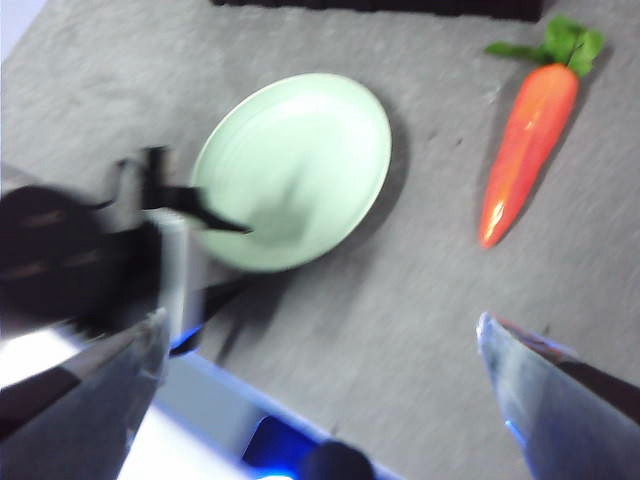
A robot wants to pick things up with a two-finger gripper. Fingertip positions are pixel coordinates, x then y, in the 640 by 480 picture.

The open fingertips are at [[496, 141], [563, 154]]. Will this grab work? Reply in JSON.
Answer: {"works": true}

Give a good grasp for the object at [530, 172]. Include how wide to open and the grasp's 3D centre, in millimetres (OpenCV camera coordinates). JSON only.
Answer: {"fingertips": [[484, 156], [557, 174]], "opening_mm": 54, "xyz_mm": [145, -56, 343]}

